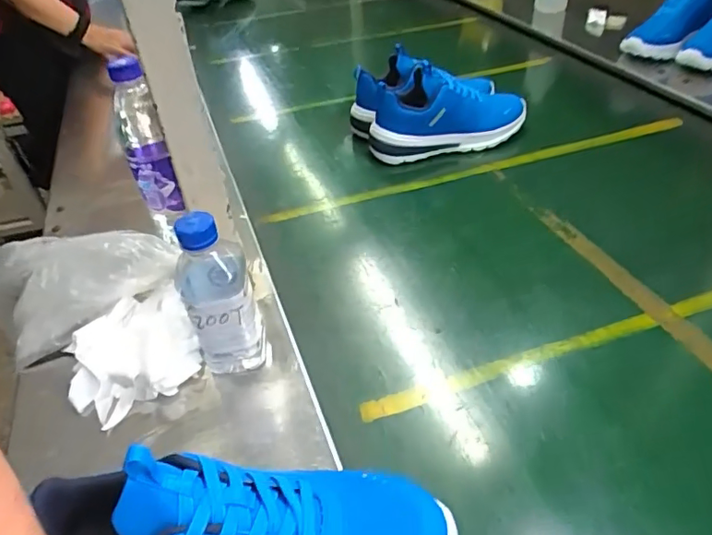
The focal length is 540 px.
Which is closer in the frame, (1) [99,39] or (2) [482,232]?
(2) [482,232]

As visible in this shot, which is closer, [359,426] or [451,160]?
[359,426]

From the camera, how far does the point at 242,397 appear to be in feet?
1.63

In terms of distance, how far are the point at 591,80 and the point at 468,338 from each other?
753 millimetres

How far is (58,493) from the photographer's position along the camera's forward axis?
32.7 centimetres

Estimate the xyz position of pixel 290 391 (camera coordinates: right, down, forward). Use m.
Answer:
(-0.060, 0.114, 0.491)

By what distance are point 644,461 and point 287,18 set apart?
1.35 metres

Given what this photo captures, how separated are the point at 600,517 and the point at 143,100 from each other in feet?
1.81

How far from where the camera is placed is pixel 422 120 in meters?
0.81

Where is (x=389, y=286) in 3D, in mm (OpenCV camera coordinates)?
(39, 22, 614)

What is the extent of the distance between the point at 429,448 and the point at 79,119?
1117 millimetres

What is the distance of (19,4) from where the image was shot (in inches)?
42.09

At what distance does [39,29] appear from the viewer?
111.0cm

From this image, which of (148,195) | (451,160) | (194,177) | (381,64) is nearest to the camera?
(194,177)

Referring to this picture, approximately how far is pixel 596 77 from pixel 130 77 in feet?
2.92

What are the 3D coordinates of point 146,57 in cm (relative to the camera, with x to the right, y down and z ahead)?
(-16.2, -16.2, 41.3)

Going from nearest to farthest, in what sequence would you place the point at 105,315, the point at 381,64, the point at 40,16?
the point at 105,315 → the point at 40,16 → the point at 381,64

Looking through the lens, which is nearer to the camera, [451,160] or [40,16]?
[451,160]

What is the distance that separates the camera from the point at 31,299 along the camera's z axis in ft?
1.88

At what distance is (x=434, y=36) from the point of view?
138.9cm

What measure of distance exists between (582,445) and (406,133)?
1.667 feet

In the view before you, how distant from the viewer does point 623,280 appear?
613 millimetres

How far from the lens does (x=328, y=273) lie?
61.5 cm
